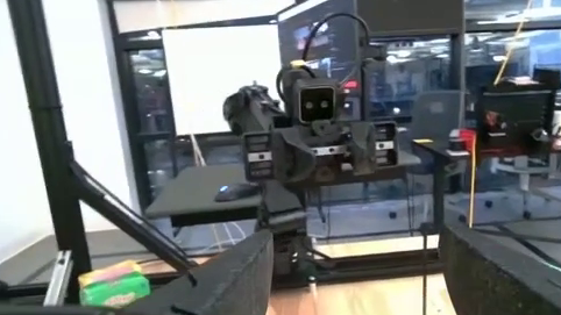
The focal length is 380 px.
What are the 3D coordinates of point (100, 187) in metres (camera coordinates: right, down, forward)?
(-0.321, 0.056, 0.715)

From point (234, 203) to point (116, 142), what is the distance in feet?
9.729

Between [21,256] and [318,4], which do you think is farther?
[21,256]

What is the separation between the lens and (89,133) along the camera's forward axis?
353.0 centimetres

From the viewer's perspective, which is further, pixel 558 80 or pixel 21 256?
pixel 21 256

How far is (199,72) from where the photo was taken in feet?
11.886

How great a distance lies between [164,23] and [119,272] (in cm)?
357.3

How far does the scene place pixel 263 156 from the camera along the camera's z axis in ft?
1.444

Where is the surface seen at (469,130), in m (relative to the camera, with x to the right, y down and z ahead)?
(1.245, -0.177, 2.367)

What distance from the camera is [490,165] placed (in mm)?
3390

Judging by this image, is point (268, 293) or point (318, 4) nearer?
point (268, 293)

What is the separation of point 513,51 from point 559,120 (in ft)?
5.298

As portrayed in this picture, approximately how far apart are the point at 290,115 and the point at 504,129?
2.194m

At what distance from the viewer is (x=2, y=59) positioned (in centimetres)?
319.0

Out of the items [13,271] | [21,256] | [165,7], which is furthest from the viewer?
[165,7]

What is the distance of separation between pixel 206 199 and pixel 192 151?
8.617 feet

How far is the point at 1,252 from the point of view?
124.25 inches

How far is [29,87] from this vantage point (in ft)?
2.129

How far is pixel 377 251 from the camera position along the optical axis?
0.803m

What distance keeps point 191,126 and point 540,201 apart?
3459 millimetres

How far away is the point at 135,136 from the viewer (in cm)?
384.2

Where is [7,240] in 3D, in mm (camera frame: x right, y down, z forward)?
(-2156, 664, 3212)

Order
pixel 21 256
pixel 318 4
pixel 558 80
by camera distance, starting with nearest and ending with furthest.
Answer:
pixel 318 4
pixel 558 80
pixel 21 256
